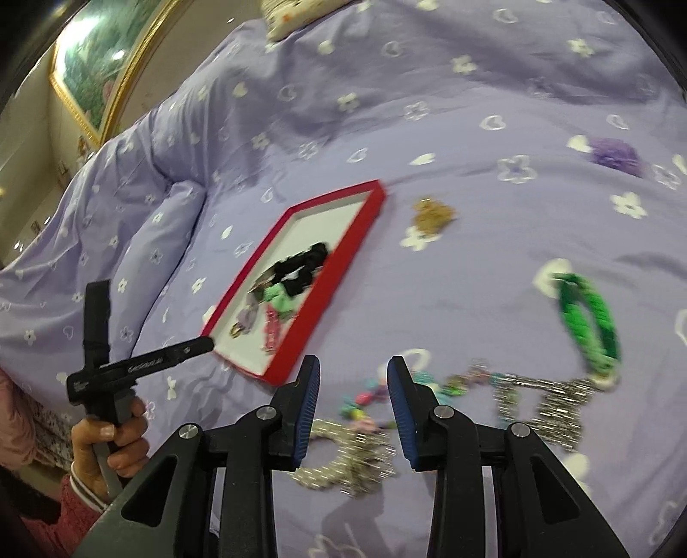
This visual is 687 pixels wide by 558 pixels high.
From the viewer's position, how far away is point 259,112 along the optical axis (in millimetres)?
489

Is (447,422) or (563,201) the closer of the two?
(447,422)

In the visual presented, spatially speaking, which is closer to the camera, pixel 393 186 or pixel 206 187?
pixel 393 186

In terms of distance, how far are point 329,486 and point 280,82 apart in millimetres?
676

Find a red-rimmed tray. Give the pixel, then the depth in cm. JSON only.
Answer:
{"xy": [344, 262], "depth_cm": 29.0}

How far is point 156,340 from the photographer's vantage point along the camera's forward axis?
493 millimetres

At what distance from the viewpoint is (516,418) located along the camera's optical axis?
0.412ft

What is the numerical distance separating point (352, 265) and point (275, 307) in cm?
10.0

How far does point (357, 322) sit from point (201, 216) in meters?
0.76

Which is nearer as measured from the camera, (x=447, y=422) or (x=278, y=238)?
(x=447, y=422)

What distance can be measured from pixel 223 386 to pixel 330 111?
0.53m

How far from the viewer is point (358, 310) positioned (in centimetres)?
25.2

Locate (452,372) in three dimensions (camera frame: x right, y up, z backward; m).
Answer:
(0.072, -0.054, -0.170)

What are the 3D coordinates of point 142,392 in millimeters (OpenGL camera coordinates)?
(-464, -219, -429)

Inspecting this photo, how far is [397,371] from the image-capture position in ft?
0.35

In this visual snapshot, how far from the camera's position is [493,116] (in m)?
0.31

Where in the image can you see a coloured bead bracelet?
[365, 399]

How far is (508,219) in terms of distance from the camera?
217 mm

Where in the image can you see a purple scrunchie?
[614, 155]

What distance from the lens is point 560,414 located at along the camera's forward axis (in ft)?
0.36

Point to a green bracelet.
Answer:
[591,322]
